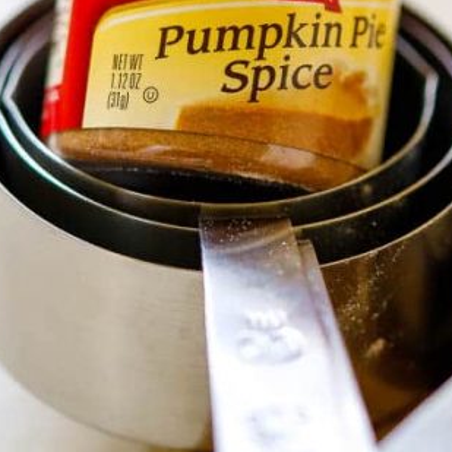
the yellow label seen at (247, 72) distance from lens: 42cm.
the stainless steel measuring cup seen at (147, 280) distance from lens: 41cm.
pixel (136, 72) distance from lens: 42cm.
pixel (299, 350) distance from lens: 39cm.
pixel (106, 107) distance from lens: 42cm.
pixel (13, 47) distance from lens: 46cm.
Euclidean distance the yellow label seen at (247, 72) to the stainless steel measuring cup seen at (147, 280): 4cm.
